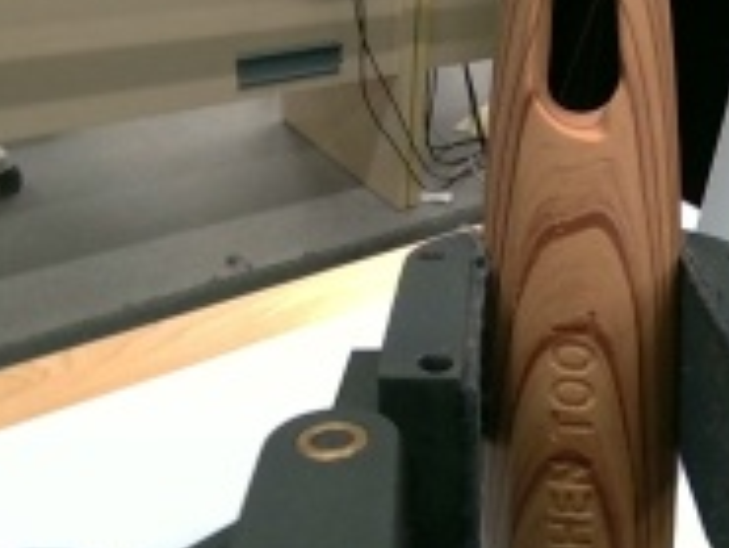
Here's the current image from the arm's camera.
Q: How far do you reckon point (x=565, y=419) is from point (x=112, y=218) (mm)?
A: 1916 millimetres
Q: Distance from point (x=96, y=116) to point (x=553, y=431) (mm)?
A: 1544 millimetres
Q: Give the depth of point (x=553, y=431) relative to the camera. [mm]
A: 93 millimetres
